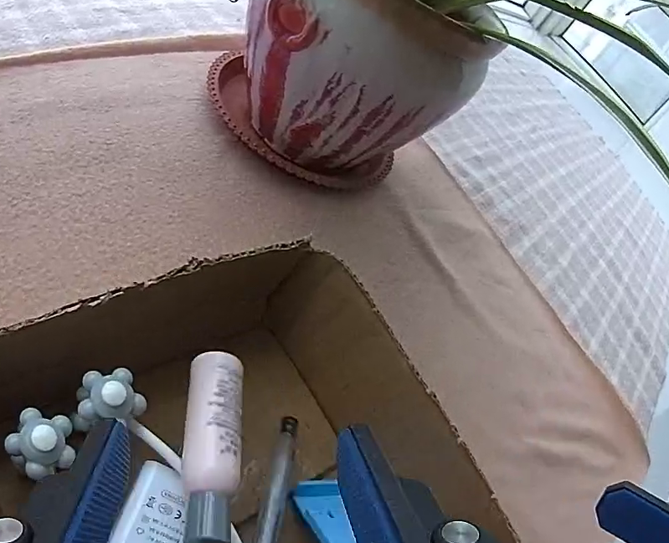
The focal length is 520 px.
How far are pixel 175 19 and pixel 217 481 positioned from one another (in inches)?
15.04

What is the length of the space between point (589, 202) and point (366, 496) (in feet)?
2.170

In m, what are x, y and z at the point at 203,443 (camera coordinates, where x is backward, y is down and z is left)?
(-0.166, 0.059, 0.043)

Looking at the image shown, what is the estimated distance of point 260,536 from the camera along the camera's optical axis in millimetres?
175

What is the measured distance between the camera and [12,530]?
0.065m

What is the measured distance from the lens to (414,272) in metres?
0.345

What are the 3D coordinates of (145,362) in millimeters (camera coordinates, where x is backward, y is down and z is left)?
(-202, 38, 78)

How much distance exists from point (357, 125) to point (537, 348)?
219mm

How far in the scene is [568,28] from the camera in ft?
5.707

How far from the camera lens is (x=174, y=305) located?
0.188 meters

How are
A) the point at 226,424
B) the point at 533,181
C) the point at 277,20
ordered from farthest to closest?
the point at 533,181, the point at 277,20, the point at 226,424

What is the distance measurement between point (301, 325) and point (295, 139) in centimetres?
13.6

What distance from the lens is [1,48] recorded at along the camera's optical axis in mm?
280

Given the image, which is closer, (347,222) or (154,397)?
(154,397)

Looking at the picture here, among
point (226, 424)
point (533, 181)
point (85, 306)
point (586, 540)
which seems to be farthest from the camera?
point (533, 181)

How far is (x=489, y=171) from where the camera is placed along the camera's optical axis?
0.498 m

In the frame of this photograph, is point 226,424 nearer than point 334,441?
Yes

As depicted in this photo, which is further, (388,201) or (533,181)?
(533,181)

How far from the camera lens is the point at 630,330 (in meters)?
0.506

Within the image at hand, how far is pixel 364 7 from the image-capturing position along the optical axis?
0.225m

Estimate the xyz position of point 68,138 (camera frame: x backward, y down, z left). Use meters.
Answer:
(-0.262, -0.079, 0.149)

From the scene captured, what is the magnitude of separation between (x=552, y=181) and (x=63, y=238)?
1.804 feet

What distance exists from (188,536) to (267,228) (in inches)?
7.37
